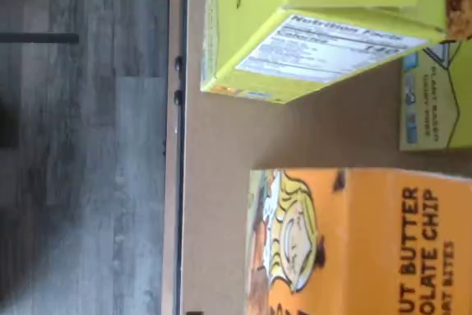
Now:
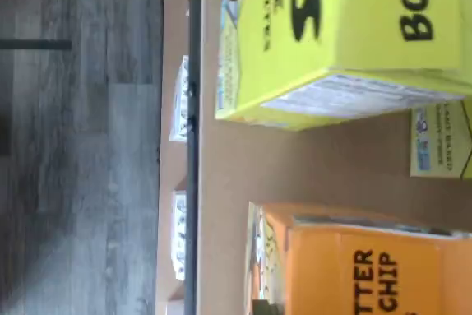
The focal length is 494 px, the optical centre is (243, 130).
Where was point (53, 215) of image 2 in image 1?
[61, 207]
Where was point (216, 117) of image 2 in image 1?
[201, 89]
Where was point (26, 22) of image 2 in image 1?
[34, 16]
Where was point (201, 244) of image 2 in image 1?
[186, 216]
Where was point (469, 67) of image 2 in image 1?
[430, 8]
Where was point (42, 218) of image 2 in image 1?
[50, 210]
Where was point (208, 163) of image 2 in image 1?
[193, 135]
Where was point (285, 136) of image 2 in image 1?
[274, 112]
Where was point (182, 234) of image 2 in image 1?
hidden
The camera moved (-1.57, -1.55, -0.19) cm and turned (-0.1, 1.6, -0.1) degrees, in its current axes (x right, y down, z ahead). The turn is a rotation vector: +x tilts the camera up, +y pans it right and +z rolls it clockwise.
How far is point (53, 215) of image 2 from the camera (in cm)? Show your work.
Match in image 1: (61, 207)
Lens distortion: small
Corrected for the turn = (61, 207) rotated by (0.1, -1.6, 0.1) degrees = (45, 207)
Parallax in x = 45 - 53 = -8 px, too small to triangulate
Estimated depth ≈ 92.8 cm
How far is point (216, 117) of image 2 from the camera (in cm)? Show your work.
Match in image 1: (201, 89)
Lens distortion: small
Corrected for the turn = (201, 89) rotated by (0.1, -1.6, 0.1) degrees = (187, 88)
Parallax in x = 187 - 216 = -29 px
Pixels from centre = 187 - 243 = -56 px
Depth = (focal length * move right - pixels from centre * move ahead) / parallax = (494 * (-1.57) - (-56) * (-0.19)) / (-29) = (-775.58 - 10.64) / (-29) = -786.22 / (-29) = 27.1 cm
